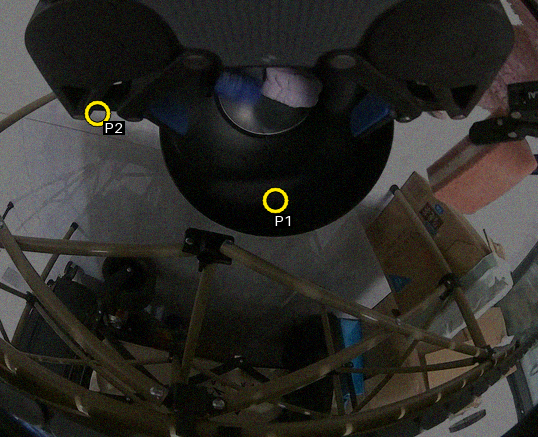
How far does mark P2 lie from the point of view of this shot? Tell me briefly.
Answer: From the lens, mark P2 is about 17.2 in away.
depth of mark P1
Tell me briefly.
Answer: In this image, the depth of mark P1 is roughly 12.3 in.
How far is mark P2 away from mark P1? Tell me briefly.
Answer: The distance of mark P2 from mark P1 is about 17.5 in.
